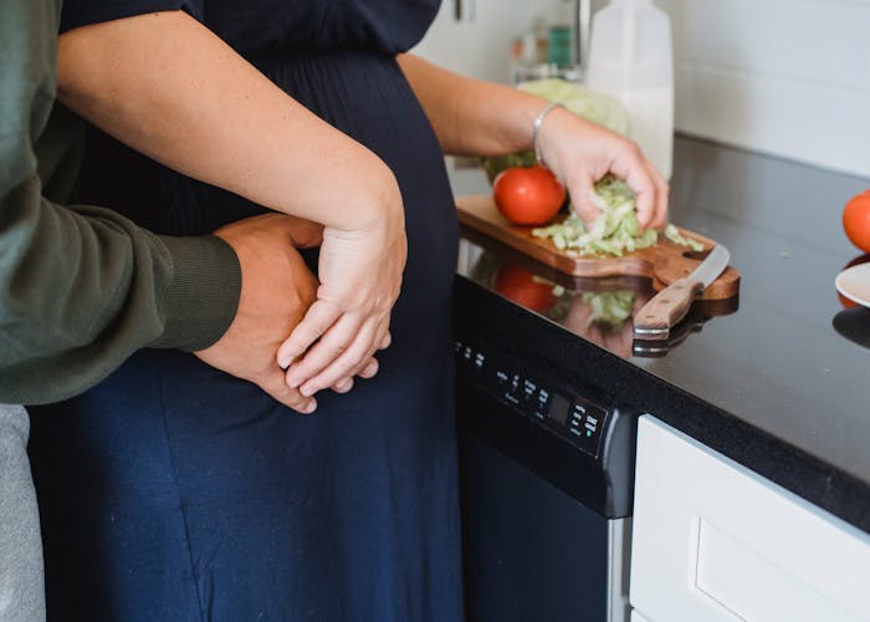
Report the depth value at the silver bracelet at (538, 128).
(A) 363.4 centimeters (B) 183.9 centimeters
B

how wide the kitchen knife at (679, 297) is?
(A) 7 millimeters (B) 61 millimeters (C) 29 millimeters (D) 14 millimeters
C

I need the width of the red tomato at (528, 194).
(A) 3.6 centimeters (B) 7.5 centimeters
B

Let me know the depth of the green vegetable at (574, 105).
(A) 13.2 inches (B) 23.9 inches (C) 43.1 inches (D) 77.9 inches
D

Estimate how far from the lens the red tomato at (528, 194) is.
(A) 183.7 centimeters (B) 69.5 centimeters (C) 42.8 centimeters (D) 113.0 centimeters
A

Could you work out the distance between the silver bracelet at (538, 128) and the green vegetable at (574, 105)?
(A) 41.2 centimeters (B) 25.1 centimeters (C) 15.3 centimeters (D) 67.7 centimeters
C

